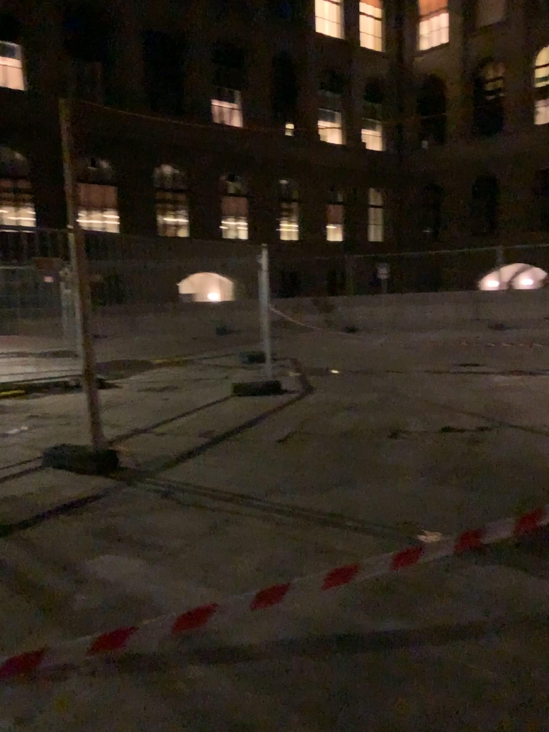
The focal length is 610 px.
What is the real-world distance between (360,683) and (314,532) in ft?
4.59

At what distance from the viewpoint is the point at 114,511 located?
13.0 ft

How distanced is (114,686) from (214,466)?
267cm

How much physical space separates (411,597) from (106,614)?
1.38m

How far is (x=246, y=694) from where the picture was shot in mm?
2131

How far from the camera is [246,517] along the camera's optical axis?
3814 mm

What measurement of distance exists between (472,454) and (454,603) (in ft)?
7.26

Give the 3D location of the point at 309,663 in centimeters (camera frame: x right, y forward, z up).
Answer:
(13, 229, -115)

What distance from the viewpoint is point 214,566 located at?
10.3 feet

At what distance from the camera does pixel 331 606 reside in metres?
2.71

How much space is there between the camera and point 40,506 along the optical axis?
161 inches

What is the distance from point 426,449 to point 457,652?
106 inches

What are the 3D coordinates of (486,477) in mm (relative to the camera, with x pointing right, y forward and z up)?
(1491, 4266, -838)

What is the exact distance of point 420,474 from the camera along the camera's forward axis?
14.3ft

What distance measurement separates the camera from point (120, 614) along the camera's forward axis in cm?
272

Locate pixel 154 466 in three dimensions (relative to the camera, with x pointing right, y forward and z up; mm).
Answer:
(-957, 4902, -870)

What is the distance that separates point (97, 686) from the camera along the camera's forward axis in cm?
223
